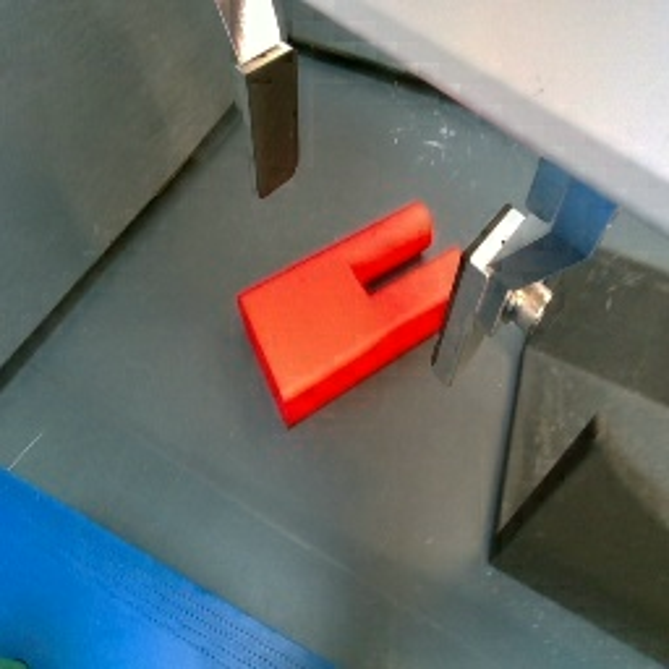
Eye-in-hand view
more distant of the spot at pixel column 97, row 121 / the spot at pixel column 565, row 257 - the spot at pixel column 97, row 121
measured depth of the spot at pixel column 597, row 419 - 3.6 inches
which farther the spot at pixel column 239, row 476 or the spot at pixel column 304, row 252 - the spot at pixel column 304, row 252
